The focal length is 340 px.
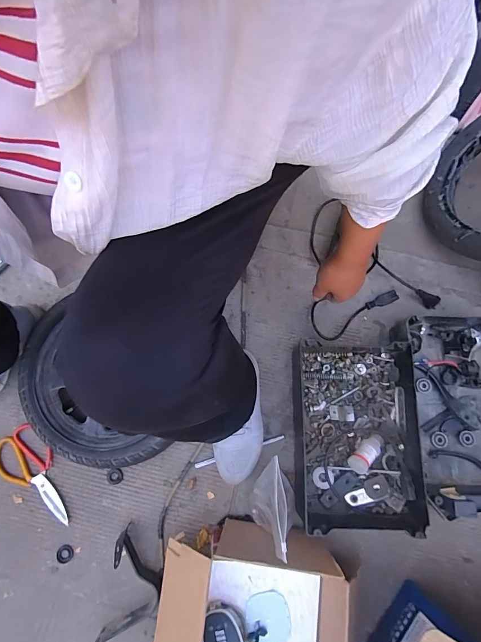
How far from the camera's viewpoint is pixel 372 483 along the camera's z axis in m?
0.650

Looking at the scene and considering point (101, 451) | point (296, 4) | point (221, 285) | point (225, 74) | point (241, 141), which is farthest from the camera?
point (101, 451)

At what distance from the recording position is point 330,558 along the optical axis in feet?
1.822

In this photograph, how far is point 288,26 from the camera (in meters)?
0.147

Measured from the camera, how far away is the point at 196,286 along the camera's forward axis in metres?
0.287

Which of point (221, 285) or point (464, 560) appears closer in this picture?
point (221, 285)

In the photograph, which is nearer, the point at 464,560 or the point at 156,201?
the point at 156,201

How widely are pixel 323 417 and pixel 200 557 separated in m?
0.331

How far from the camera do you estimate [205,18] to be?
151 mm

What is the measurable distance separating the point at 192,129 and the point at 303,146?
8.4cm

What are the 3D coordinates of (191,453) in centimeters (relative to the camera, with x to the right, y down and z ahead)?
(-9.8, 26.0, 66.6)

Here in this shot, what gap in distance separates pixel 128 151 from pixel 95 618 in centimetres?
77.0

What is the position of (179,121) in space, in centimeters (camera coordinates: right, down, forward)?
(-3.6, -11.5, 19.8)

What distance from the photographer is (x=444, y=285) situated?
79.2cm

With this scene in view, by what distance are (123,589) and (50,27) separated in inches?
30.50

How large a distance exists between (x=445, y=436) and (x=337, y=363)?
0.258m

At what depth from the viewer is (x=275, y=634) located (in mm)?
597

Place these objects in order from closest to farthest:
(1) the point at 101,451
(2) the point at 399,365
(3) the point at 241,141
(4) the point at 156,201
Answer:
(3) the point at 241,141 → (4) the point at 156,201 → (1) the point at 101,451 → (2) the point at 399,365

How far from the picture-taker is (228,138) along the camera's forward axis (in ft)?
0.686

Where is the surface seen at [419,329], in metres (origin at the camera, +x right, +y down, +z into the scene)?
(0.370, 0.018, 0.732)

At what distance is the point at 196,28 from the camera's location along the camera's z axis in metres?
0.155

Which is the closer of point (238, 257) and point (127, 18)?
point (127, 18)

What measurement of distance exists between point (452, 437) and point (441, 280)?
33.9cm
